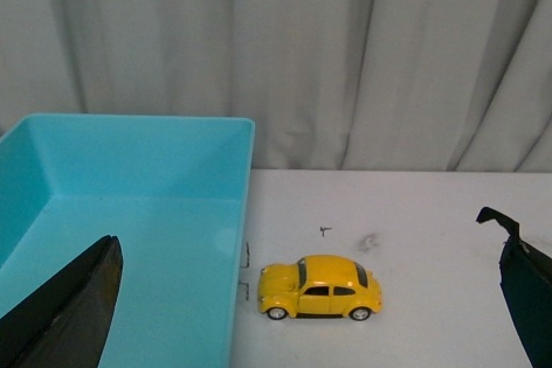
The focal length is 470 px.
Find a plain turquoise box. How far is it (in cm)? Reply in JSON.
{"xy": [6, 222], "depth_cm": 44.1}
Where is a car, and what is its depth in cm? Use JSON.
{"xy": [323, 285], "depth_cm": 37.3}
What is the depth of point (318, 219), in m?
0.50
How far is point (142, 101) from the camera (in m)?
0.51
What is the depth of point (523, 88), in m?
0.50
